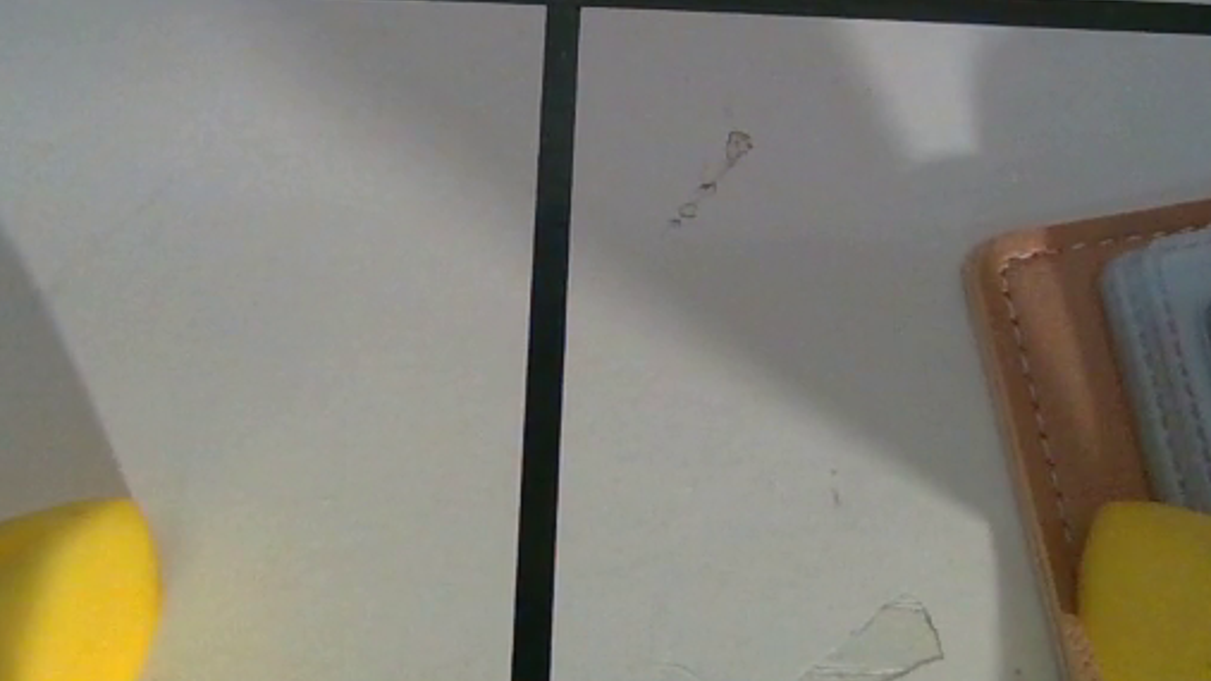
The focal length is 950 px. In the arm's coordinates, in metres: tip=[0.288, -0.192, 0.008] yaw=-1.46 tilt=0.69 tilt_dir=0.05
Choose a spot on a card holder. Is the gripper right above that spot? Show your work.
Card holder: pixel (1033, 283)
Going straight down, the gripper lands at: (614, 546)
Offset right in the picture ≈ 0.044 m
Offset up in the picture ≈ 0.027 m
Picture right, in the arm's axes = (cos(yaw), sin(yaw)) = (cos(-1.46), sin(-1.46)) = (0.111, -0.994)
Picture up, in the arm's axes = (-sin(yaw), cos(yaw)) = (0.994, 0.111)
Move = offset right × picture right + offset up × picture up = 0.044 × (0.111, -0.994) + 0.027 × (0.994, 0.111) = (0.032, -0.041) m
Target = tip + move = (0.288, -0.192) + (0.032, -0.041) = (0.320, -0.233) m
Length of the move = √(0.032² + (-0.041)²) = 0.052 m
Lined up (within 0.02 m)? 0.052 ≥ 0.02, so no
